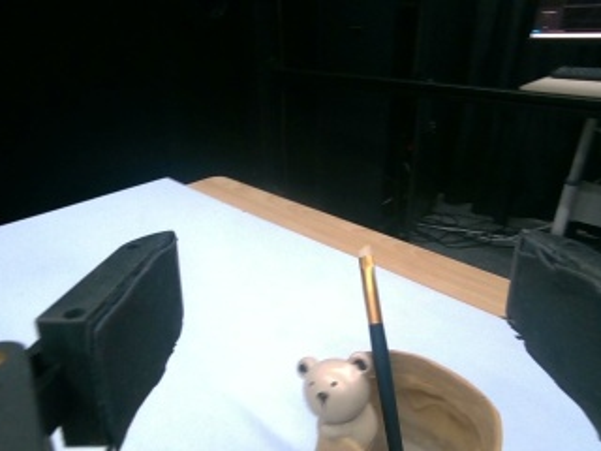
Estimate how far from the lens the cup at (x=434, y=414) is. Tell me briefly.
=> About 0.7 feet from the camera.
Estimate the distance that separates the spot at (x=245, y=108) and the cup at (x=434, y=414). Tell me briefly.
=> Estimated: 4.5 feet.
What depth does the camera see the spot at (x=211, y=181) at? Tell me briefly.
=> Depth: 2.3 feet.
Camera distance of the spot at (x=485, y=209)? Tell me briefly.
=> 6.8 feet from the camera.
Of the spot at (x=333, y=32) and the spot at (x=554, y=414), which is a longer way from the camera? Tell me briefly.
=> The spot at (x=333, y=32).
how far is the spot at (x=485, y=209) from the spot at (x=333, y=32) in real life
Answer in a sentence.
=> It comes to 3.9 feet.
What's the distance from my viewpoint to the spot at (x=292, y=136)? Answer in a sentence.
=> I'd say 5.1 feet.
